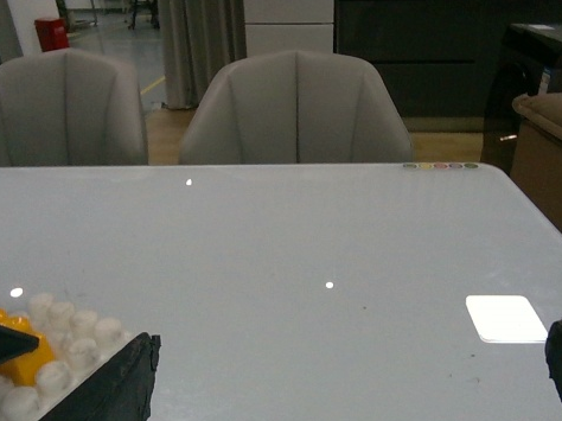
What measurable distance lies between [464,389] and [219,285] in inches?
11.42

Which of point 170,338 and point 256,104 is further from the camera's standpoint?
point 256,104

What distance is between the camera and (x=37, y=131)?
3.622 feet

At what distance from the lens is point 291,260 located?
0.607m

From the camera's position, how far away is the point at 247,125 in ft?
3.373

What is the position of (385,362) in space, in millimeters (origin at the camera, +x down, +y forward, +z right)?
(145, 441, 100)

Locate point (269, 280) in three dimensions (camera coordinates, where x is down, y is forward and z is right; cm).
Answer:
(8.4, 56.7, -1.3)

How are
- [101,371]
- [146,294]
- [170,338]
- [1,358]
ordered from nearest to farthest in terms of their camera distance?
[101,371]
[1,358]
[170,338]
[146,294]

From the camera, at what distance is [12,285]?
57.0cm

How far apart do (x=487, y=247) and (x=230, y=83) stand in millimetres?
641

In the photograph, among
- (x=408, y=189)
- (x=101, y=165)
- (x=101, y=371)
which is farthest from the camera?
(x=101, y=165)

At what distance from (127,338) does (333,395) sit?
20.9cm

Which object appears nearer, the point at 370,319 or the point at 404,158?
the point at 370,319

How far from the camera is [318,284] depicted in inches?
22.00

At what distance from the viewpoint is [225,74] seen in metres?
1.033

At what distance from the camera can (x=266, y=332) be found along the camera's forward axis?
0.483 metres

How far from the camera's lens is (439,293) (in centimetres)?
53.5

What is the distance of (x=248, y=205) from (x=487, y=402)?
460mm

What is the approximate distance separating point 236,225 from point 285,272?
5.60 inches

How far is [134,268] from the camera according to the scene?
59.9 cm

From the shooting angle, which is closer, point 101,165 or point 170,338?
point 170,338

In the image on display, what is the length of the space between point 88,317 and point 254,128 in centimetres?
64.5

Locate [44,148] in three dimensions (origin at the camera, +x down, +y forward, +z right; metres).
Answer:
(-0.143, 1.114, -0.550)
